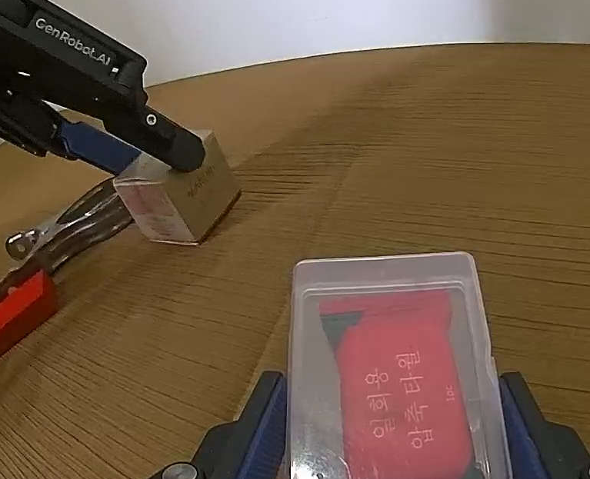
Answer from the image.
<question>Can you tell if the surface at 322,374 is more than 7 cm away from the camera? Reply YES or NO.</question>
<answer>YES.</answer>
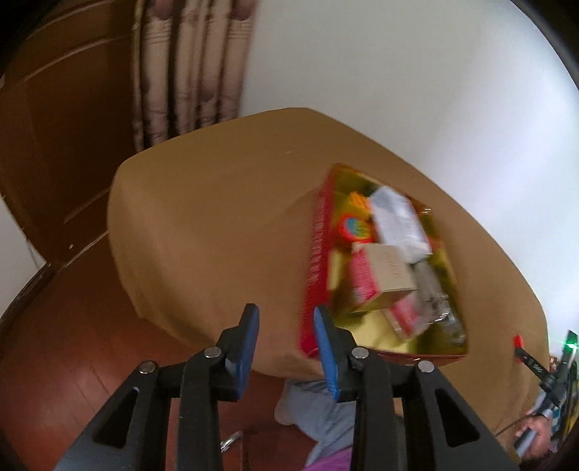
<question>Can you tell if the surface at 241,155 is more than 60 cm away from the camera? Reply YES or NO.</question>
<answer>NO.</answer>
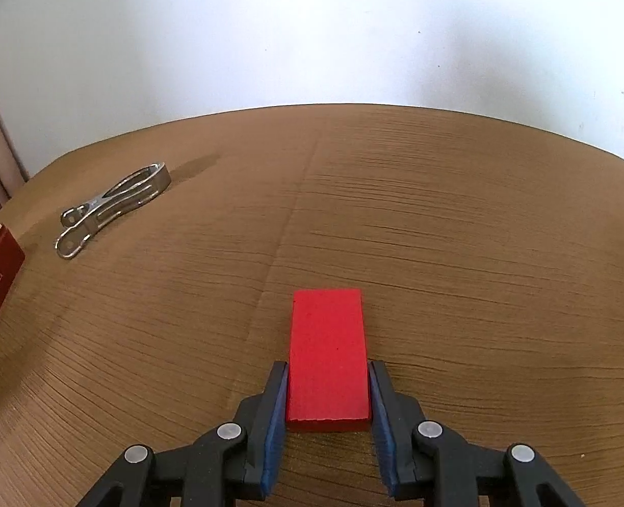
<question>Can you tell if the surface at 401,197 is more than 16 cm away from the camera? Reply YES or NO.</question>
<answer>YES.</answer>
